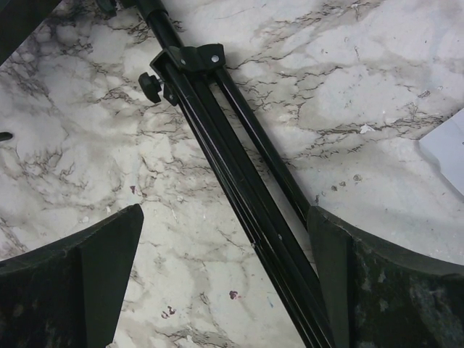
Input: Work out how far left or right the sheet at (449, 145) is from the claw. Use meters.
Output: 0.147 meters to the right, roughly.
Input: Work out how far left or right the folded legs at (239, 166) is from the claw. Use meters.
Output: 0.010 meters to the right, roughly.
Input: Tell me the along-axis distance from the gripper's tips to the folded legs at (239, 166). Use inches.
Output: Close to 2.3 inches.
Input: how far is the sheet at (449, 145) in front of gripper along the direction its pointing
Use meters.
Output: It's 0.051 meters.
